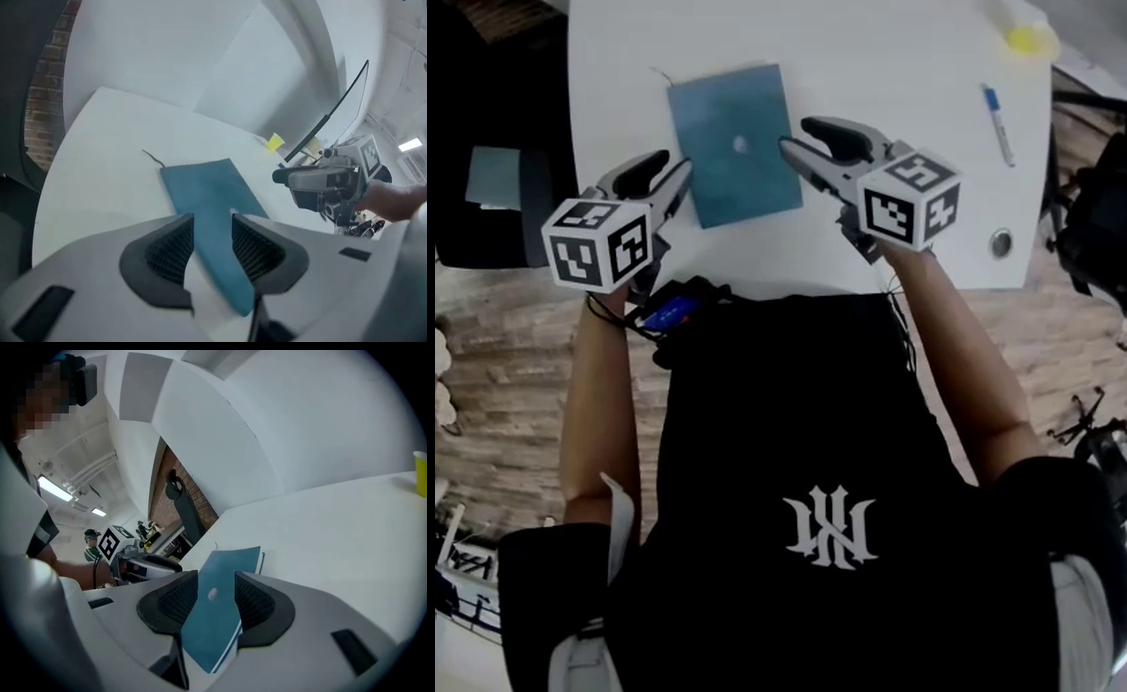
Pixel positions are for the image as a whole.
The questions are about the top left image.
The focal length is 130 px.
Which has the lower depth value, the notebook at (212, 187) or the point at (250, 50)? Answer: the notebook at (212, 187)
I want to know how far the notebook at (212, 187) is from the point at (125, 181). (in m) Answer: 0.126 m
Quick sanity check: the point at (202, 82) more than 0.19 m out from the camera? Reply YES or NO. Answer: YES
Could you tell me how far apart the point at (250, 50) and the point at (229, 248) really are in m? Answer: 0.727 m
